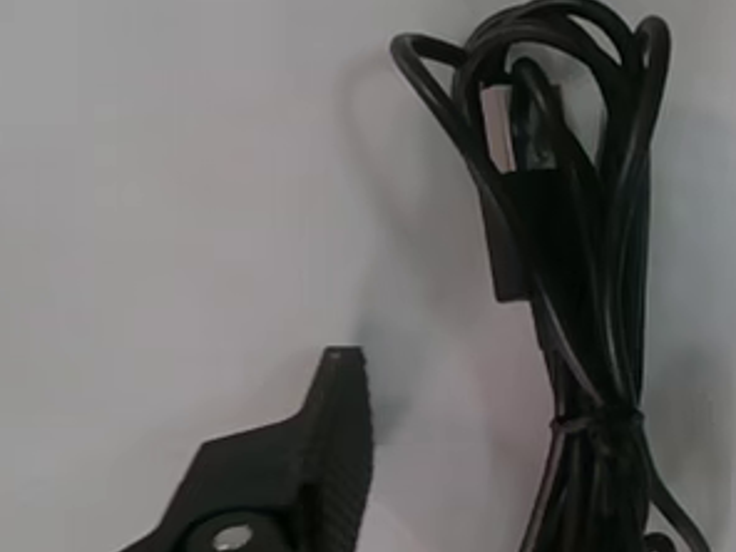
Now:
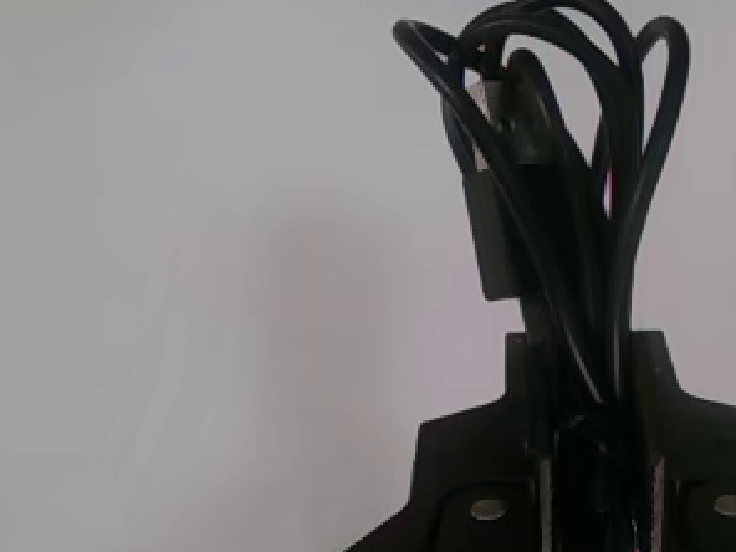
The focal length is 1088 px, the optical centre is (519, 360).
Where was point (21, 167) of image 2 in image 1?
[732, 261]
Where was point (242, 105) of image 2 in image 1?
out of view
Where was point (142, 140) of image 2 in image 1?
out of view
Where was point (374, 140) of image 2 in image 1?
out of view
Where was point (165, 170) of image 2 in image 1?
out of view
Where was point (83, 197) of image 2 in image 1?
out of view
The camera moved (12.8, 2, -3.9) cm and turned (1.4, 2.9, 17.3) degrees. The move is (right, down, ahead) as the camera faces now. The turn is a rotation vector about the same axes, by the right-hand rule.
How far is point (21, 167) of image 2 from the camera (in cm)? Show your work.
In image 1: (732, 261)
Lens distortion: small
With the camera's turn undone = (732, 261) rotated by (-1.4, -2.9, -17.3) degrees = (641, 238)
Parallax in x = 641 - 21 = 620 px
Pixels from centre = 641 - 519 = 122 px
Depth = (focal length * move right - pixels from centre * move ahead) / parallax = (1088 * 12.8 - 122 * (-3.9)) / 620 = (13926.4 - (-475.8)) / 620 = 14402.2 / 620 = 23.2 cm
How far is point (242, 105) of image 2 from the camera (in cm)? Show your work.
In image 1: out of view, so can't triangulate
Depth by eye: about 24.3 cm
